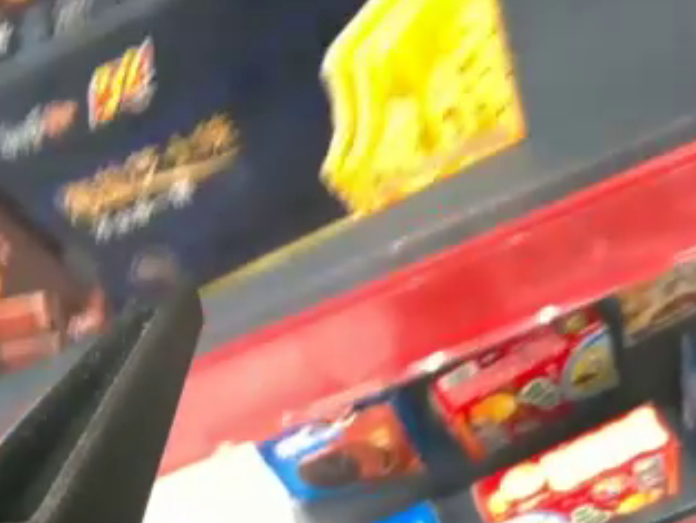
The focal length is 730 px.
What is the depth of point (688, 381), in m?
0.520
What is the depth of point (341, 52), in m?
0.215
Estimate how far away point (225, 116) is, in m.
0.218
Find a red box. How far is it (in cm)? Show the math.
Position in the image: (521, 383)
Opposite edges: (446, 422), (609, 340)
Size in pixels = √((609 - 446)² + (422 - 340)²) = 182 px
Actual size ≈ 14.8 cm
Depth = focal length · actual size / size in pixels = 730 · 14.8 / 182 = 59.4 cm
